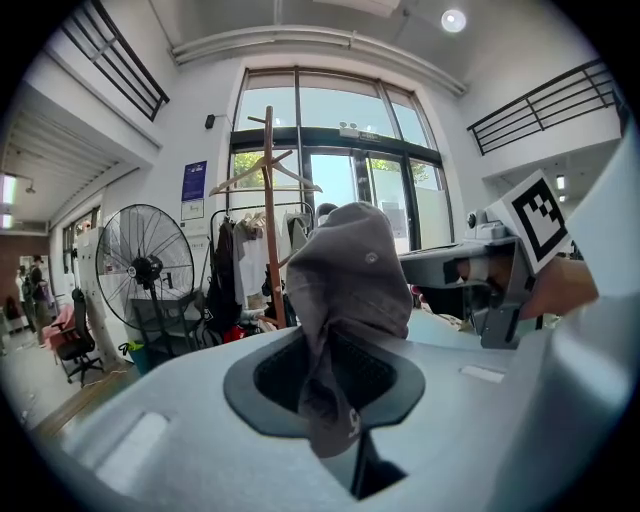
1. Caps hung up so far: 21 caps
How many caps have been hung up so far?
21 caps
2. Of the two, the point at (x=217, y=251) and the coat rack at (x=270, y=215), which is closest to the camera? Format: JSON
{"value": "coat rack at (x=270, y=215)"}
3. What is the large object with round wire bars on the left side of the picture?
It is a large black standing fan.
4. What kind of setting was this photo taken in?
A large indoor room with tall windows
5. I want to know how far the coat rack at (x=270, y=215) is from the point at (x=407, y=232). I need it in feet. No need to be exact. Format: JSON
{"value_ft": 7}
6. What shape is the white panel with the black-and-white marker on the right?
Square
